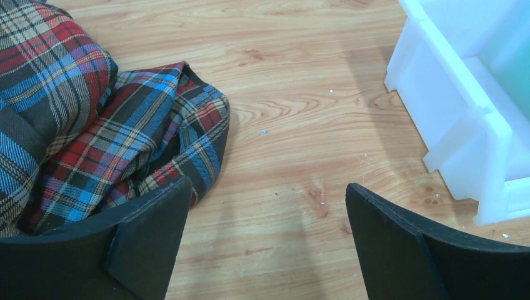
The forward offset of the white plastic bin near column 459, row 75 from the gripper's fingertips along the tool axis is 7.0 cm.
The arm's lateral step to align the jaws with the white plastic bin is 12.2 cm right.
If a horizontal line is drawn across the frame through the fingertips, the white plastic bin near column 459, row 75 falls above it.
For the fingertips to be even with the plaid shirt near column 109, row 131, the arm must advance 5.1 cm.
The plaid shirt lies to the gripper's left.
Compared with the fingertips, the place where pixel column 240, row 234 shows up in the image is lower.
